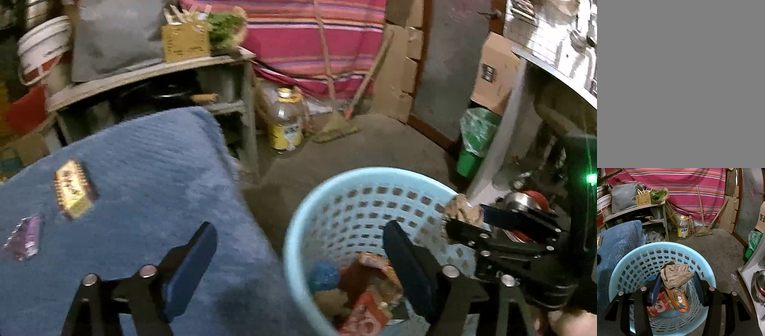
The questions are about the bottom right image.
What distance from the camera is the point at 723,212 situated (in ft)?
3.873

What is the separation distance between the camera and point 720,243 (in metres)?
1.079

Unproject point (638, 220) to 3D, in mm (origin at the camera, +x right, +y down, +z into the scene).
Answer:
(-279, -208, 446)

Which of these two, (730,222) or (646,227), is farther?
(730,222)

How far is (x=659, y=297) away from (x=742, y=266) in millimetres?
774

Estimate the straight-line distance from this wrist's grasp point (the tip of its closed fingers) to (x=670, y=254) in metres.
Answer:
0.130

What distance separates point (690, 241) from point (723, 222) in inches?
32.86

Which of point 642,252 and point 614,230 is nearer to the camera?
point 642,252

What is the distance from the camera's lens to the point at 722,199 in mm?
1011

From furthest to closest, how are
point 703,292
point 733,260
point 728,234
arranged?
point 728,234 > point 733,260 > point 703,292

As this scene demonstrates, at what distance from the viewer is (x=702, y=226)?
120.2cm

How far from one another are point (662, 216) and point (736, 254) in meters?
1.062

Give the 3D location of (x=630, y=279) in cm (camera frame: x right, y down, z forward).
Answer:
(-16.0, 8.7, 20.6)

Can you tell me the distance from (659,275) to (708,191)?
4.469ft

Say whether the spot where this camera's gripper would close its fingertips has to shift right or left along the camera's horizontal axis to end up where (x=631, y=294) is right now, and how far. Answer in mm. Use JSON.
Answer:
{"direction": "left", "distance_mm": 47}

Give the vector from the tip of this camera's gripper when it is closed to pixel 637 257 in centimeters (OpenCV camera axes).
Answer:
(-12.8, -2.0, 9.2)

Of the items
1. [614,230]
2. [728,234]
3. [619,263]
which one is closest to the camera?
[619,263]

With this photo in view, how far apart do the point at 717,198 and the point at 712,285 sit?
55.14 inches

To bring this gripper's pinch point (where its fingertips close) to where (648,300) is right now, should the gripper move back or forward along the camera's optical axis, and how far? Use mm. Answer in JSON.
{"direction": "back", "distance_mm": 70}

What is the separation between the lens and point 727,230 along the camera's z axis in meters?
1.315

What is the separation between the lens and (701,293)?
0.245ft

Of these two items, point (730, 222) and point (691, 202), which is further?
point (730, 222)

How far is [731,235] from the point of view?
1.255 meters

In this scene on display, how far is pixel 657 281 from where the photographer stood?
0.089m

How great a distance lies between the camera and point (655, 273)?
30.1cm

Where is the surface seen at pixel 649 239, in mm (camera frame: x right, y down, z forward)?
(-388, -161, 936)

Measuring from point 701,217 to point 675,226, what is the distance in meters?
0.449
